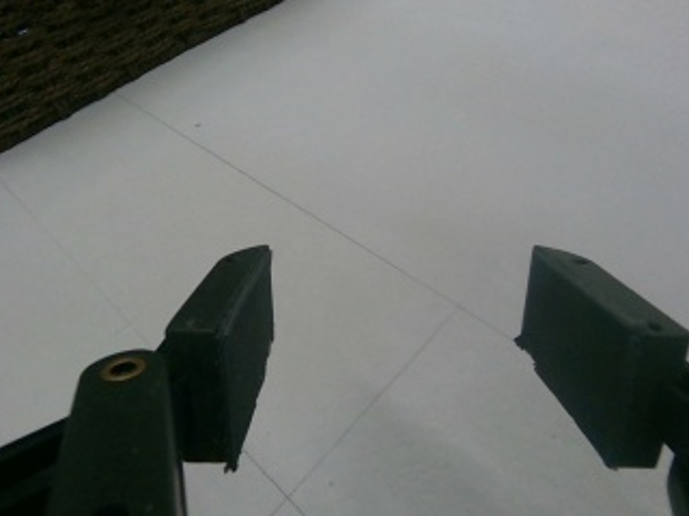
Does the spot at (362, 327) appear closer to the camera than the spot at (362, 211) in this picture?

yes

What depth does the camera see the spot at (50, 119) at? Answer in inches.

12.0 in

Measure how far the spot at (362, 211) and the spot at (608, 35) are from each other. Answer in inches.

8.4 in

